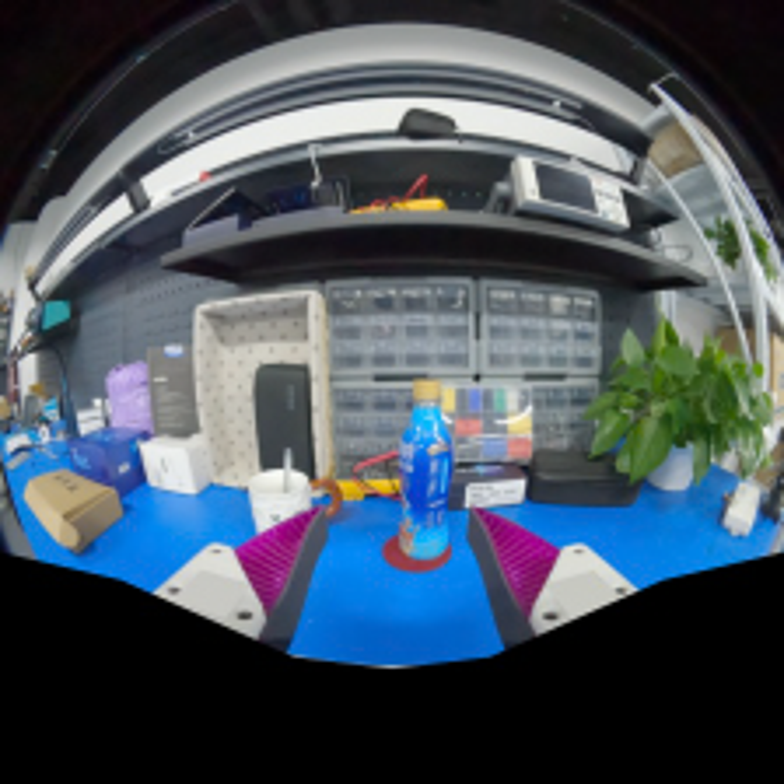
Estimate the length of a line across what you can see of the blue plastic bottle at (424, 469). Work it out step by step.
Real span ≈ 5.1 cm
Edge pixels: (400, 469), (449, 469)
Span in the image = 449 − 400 = 49 px
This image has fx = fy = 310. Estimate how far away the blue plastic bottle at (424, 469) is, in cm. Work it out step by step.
Depth = focal length × real span / span in the image = 310 × 5.1 / 49 = 32.3 cm
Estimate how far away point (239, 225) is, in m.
0.452
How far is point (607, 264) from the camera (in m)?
0.473
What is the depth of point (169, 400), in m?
0.519
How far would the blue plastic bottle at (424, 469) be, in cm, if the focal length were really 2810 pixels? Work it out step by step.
Depth = focal length × real span / span in the image = 2810 × 5.1 / 49 = 292.5 cm
